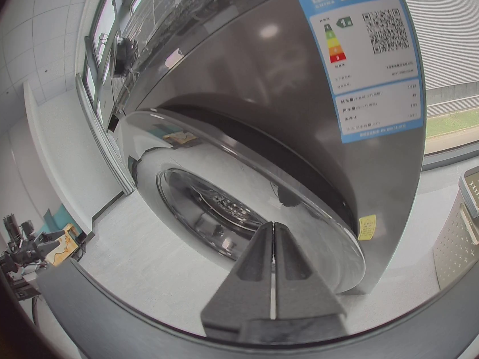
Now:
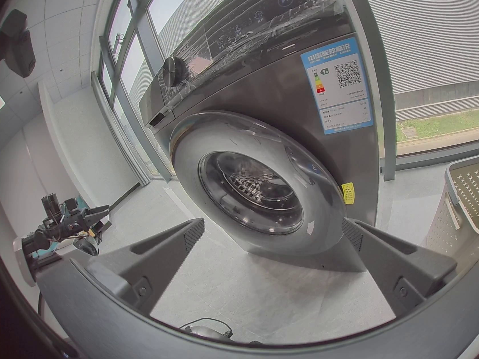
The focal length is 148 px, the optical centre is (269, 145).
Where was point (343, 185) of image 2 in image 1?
[361, 219]
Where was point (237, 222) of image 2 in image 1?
[214, 249]
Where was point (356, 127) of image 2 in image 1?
[397, 129]
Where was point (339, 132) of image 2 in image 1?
[367, 139]
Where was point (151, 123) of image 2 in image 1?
[110, 128]
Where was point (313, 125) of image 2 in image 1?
[323, 127]
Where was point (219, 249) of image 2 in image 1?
[202, 269]
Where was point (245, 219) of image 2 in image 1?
[225, 245]
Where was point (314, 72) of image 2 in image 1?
[325, 24]
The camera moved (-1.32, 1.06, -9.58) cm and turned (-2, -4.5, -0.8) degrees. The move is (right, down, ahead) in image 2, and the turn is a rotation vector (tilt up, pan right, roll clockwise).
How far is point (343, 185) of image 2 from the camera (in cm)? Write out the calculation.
In image 1: (361, 219)
Lens distortion: too large to triangulate
Estimated depth ~ 22.9 cm
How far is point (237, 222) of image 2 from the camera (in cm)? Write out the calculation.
In image 1: (214, 249)
Lens distortion: too large to triangulate
Estimated depth ~ 45.8 cm
